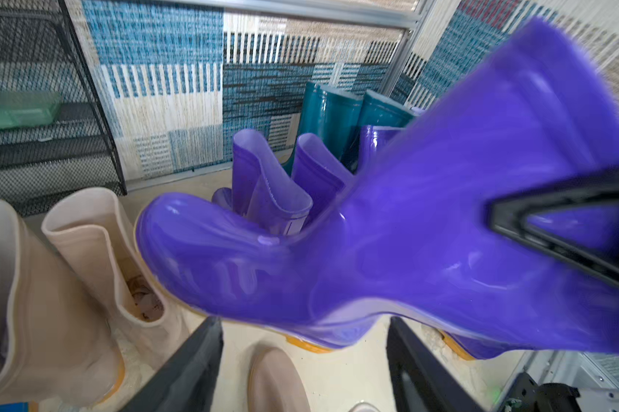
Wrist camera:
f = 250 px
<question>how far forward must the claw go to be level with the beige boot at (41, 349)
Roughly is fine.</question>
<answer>approximately 2 inches</answer>
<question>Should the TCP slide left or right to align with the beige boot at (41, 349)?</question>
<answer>left</answer>
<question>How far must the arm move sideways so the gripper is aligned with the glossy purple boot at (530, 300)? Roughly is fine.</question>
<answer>right: 5 inches</answer>
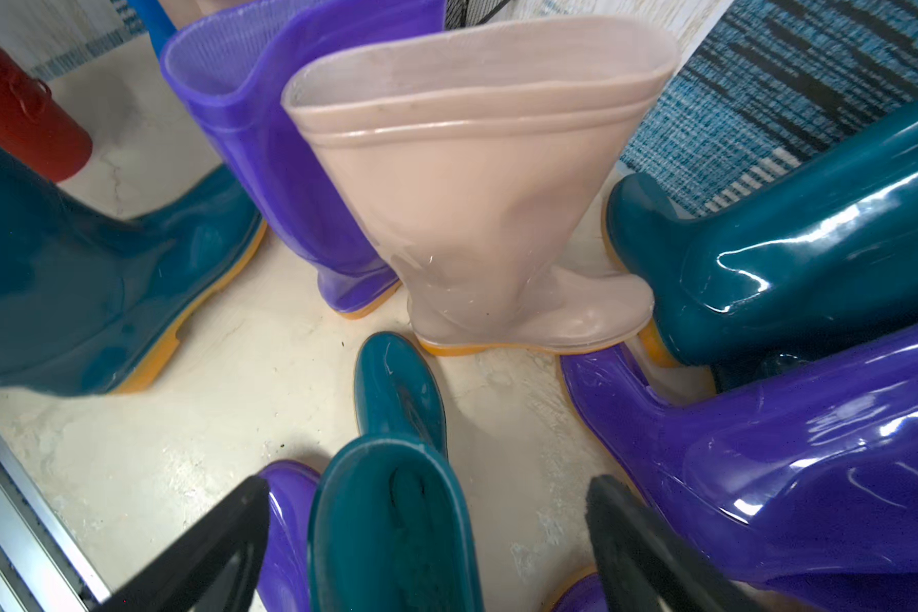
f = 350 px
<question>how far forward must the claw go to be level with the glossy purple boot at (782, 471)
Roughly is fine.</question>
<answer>approximately 5 inches</answer>
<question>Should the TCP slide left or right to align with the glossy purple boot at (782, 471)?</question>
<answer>right</answer>
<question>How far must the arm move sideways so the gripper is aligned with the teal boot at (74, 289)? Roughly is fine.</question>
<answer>left: 10 inches</answer>
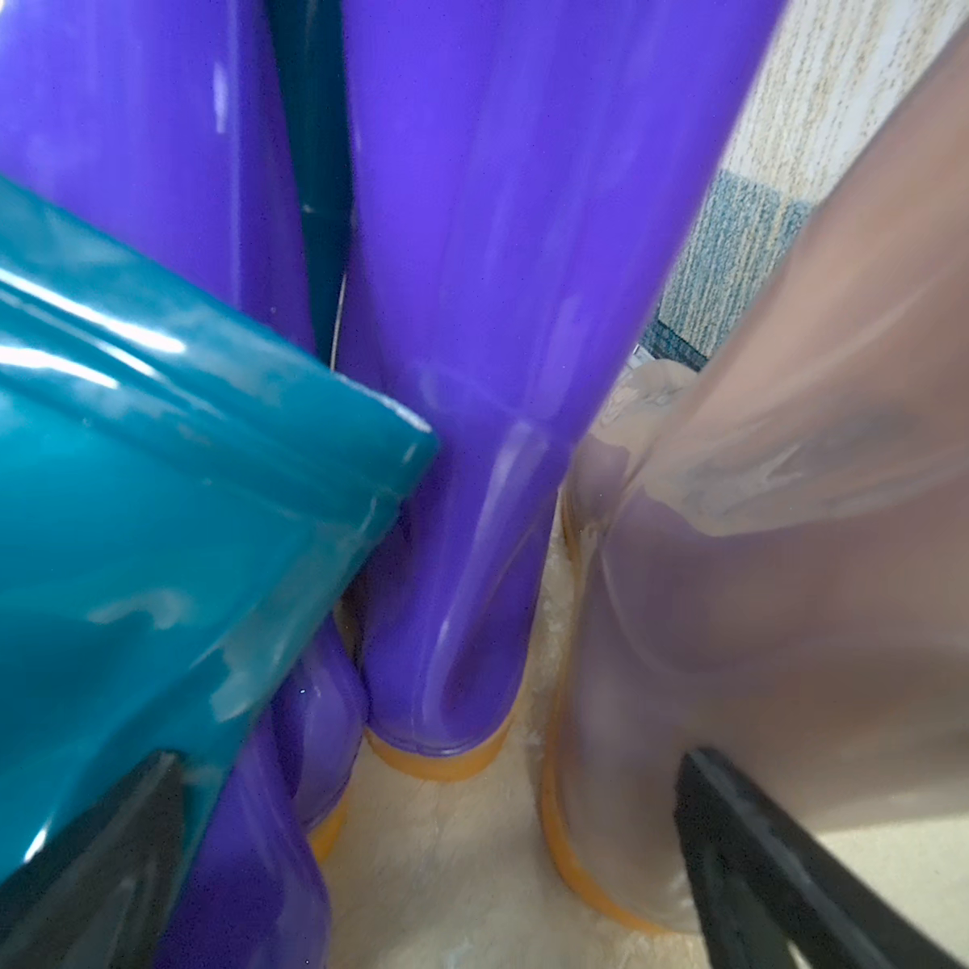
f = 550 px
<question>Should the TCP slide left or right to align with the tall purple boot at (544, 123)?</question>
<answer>right</answer>
